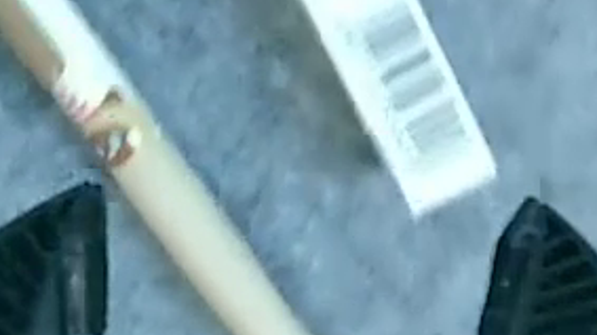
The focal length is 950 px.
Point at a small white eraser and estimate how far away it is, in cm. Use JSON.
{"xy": [376, 24], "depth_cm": 14.6}
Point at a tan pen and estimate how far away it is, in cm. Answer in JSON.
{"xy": [47, 34], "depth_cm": 15.2}
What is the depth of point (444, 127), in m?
0.153
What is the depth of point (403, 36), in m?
0.147
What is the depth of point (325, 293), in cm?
17.5
